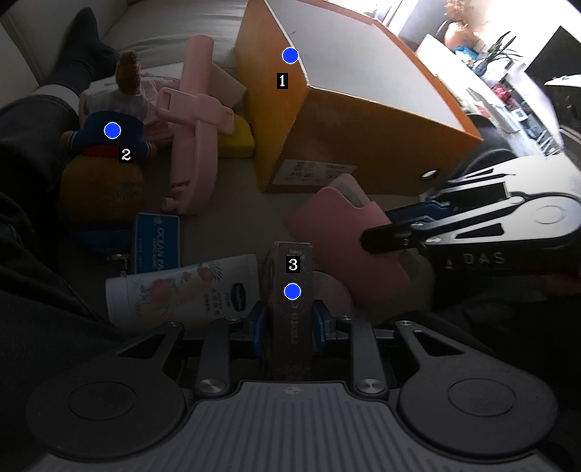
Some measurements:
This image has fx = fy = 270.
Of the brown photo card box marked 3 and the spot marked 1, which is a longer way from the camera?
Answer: spot marked 1
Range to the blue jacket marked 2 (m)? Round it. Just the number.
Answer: 0.14
